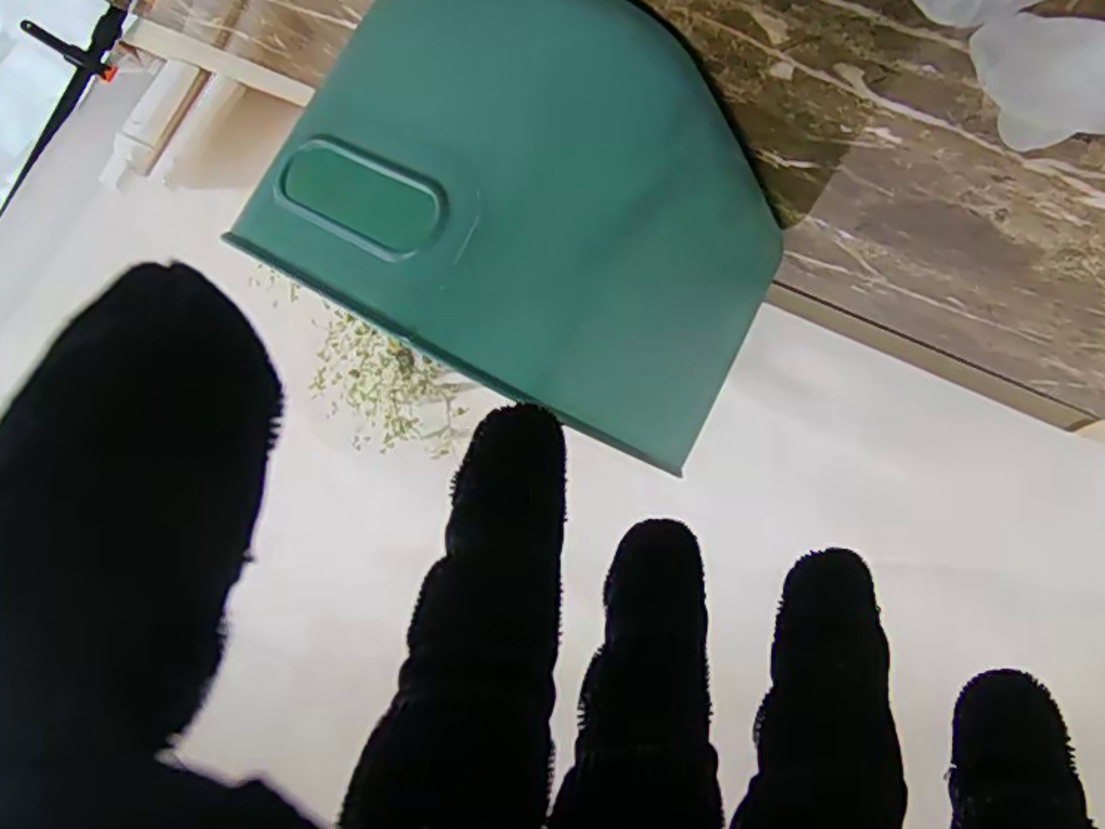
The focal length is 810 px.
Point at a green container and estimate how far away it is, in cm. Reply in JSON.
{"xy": [508, 197], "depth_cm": 27.5}
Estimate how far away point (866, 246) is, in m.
0.405
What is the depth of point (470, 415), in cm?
71.8
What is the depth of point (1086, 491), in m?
0.538
